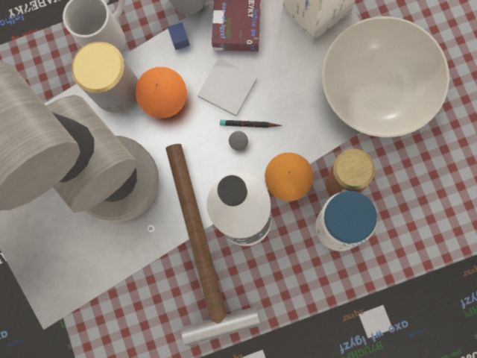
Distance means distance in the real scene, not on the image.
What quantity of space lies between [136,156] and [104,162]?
21.1 centimetres

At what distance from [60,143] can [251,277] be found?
433 millimetres

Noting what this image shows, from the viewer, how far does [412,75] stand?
950 mm

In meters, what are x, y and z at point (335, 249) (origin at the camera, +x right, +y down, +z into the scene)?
(0.137, 0.100, 0.900)

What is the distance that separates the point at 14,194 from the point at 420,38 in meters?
0.619

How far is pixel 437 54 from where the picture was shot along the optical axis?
913mm

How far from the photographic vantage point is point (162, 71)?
0.915 m

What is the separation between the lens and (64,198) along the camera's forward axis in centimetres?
73.0

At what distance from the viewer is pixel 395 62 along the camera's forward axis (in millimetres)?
958

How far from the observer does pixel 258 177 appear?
94.6cm

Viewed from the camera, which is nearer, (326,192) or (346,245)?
(346,245)

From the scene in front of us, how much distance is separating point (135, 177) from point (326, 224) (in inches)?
11.45

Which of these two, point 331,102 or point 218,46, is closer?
point 331,102

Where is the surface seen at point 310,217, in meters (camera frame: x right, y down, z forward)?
(0.106, 0.056, 0.933)

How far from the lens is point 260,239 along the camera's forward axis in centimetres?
90.8

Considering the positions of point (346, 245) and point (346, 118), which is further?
point (346, 118)

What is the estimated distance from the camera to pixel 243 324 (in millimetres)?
887
